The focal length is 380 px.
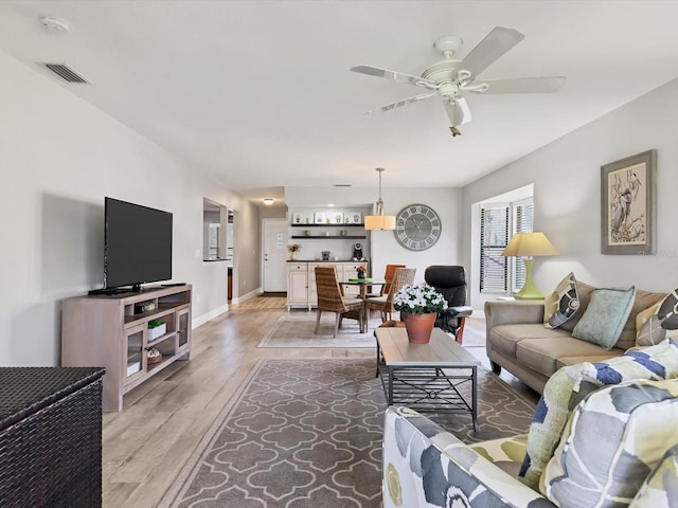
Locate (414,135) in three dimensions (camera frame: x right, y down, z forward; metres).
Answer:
(0.80, -1.25, 4.05)

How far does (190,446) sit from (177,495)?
468 millimetres

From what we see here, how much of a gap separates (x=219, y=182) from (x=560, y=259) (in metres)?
5.31

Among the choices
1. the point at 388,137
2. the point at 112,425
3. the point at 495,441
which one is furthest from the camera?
the point at 388,137

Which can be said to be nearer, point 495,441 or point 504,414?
point 495,441

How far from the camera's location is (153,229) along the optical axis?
3.57 m

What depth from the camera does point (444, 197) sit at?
721 centimetres

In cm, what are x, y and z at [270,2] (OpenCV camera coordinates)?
(-33, -123, 187)

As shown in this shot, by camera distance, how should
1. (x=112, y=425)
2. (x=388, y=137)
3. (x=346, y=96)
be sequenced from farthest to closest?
(x=388, y=137)
(x=346, y=96)
(x=112, y=425)

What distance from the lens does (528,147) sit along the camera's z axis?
4.50 m

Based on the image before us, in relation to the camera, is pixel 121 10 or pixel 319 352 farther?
pixel 319 352

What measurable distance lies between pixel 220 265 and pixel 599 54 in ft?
19.6

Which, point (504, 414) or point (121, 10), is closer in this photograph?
point (121, 10)

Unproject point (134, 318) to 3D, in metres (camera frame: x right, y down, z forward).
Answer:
(-1.62, 0.51, 3.01)

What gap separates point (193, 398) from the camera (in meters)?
2.91

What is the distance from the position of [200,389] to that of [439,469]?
2.63 m

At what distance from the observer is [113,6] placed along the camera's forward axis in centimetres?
191

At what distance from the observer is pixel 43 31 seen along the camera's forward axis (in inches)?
84.0

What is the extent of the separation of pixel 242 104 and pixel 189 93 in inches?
16.4

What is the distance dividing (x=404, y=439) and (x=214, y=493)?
118 cm

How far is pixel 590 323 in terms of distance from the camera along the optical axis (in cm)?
281

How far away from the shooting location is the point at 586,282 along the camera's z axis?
3.74 m

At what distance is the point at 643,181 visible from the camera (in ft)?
9.78
